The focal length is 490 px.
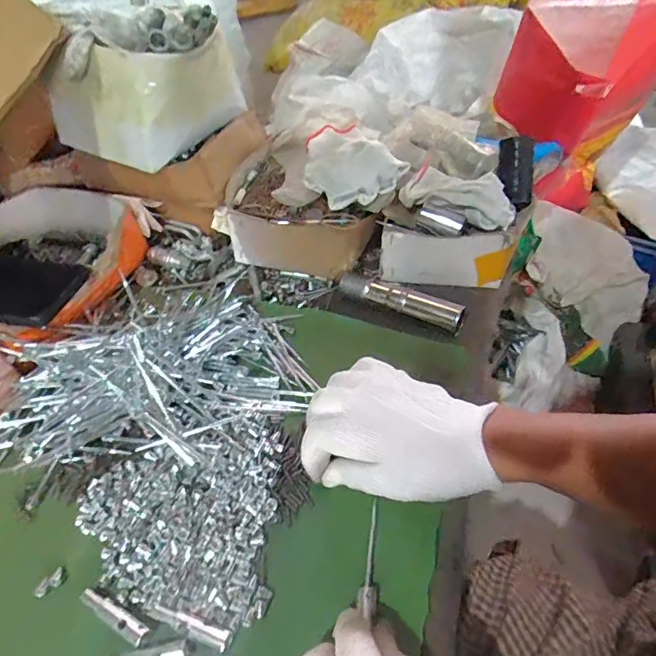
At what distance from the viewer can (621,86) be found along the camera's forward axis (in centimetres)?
81.8

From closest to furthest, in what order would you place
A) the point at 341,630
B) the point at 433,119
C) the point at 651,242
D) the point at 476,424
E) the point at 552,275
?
the point at 341,630, the point at 476,424, the point at 433,119, the point at 552,275, the point at 651,242

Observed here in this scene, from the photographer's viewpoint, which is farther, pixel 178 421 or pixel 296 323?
pixel 296 323

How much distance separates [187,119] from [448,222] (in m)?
0.26

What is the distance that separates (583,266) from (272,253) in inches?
29.71

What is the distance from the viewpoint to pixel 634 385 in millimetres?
966

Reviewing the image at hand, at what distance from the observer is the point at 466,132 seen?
0.57 metres

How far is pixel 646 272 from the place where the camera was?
3.348ft

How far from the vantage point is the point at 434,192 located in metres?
0.47

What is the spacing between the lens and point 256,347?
0.43m

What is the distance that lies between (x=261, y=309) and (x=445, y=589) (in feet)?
0.95

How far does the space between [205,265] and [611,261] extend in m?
0.86

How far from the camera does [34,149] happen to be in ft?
1.78

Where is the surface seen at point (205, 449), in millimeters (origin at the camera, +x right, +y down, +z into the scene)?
(-91, 91, 367)

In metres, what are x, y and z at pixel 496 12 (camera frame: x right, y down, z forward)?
(0.404, -0.752, 1.183)

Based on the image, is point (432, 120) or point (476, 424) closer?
point (476, 424)

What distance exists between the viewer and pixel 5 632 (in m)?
0.38

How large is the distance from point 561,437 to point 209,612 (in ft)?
0.80

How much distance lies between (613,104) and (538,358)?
0.47m

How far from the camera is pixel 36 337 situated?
1.329 feet

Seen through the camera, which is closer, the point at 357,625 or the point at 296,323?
the point at 357,625

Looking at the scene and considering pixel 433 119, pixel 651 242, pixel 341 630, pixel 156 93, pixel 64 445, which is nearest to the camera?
pixel 341 630

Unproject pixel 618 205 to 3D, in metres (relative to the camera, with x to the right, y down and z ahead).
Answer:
(0.688, -0.289, 1.147)
